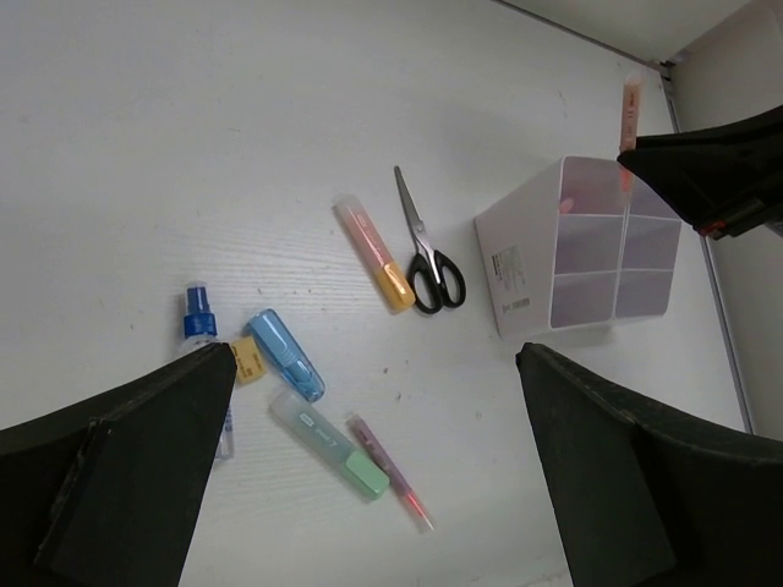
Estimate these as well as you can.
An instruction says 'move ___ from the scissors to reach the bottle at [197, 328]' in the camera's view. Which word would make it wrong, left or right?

Right

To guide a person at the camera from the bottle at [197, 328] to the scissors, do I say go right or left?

Right

